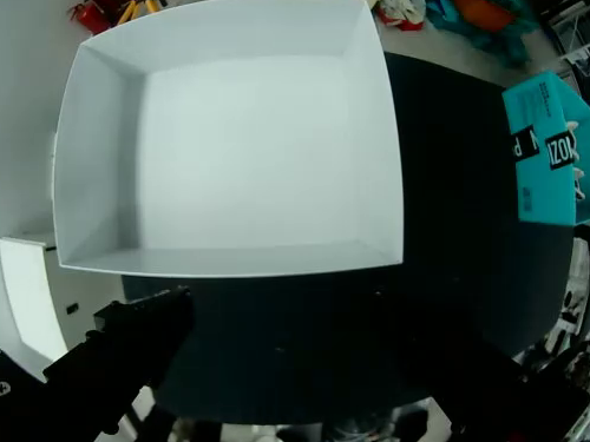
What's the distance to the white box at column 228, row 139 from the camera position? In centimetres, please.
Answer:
Looks like 33.0 cm.
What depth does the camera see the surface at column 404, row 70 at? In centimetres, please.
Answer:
Roughly 34.1 cm from the viewpoint.
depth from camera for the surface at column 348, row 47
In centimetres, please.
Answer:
Its depth is about 29.2 cm.
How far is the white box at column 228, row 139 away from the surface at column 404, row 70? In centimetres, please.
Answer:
Around 31.8 cm.
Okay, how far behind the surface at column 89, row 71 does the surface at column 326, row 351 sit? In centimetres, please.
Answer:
Roughly 16.0 cm farther from the camera.
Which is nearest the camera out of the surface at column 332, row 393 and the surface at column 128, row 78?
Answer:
The surface at column 128, row 78 is the nearer one.
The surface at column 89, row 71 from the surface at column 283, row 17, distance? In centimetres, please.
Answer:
Around 27.6 cm.
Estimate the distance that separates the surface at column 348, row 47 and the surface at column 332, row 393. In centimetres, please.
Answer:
Approximately 56.9 cm.
